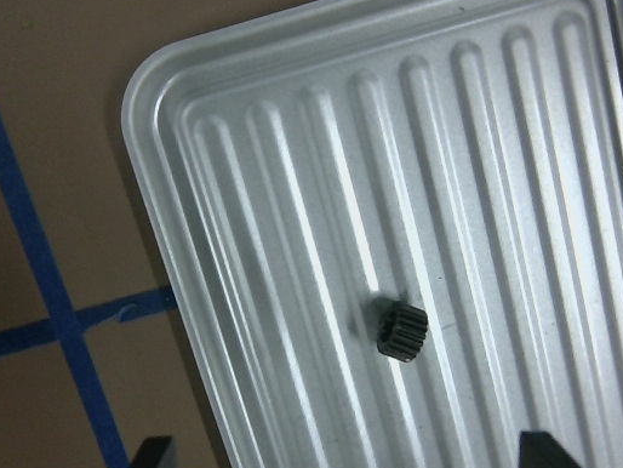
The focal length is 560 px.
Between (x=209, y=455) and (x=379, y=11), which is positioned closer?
(x=379, y=11)

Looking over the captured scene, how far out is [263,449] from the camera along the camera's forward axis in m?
0.236

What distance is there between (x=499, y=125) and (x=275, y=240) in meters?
0.098

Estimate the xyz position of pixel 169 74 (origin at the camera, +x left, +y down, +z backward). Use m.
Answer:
(0.053, -0.059, -0.209)

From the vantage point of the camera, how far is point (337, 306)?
23.0 centimetres

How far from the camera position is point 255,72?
0.699ft

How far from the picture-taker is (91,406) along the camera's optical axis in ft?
0.758

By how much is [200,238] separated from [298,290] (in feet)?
0.146

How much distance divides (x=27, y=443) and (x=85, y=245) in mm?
89

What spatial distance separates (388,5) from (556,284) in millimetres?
130

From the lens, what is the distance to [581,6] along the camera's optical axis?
0.217m

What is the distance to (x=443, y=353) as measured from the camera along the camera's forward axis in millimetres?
235

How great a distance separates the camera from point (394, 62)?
8.49 inches

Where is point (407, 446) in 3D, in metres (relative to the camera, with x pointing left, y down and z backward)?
(-0.041, 0.091, -0.241)

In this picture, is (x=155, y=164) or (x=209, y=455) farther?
(x=209, y=455)

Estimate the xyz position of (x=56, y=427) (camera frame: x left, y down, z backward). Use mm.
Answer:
(106, 81, -231)

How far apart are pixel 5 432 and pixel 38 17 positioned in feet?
0.545

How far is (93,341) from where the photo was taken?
0.227 m

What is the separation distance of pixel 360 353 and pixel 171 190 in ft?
0.331

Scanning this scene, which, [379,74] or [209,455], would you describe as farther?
[209,455]

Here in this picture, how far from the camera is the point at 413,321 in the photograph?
220 millimetres
